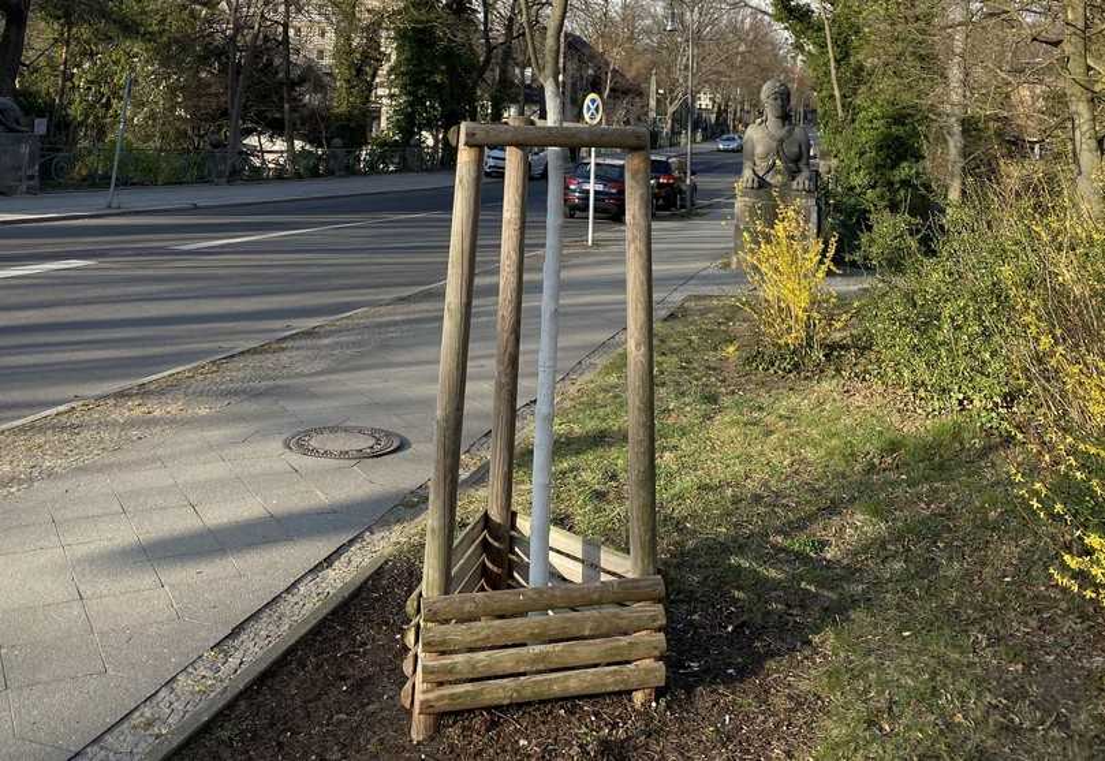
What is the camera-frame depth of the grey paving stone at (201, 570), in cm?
509.8
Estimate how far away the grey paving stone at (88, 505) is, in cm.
593.0
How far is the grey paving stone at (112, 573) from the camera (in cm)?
505.5
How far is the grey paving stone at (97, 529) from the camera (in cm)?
556.1
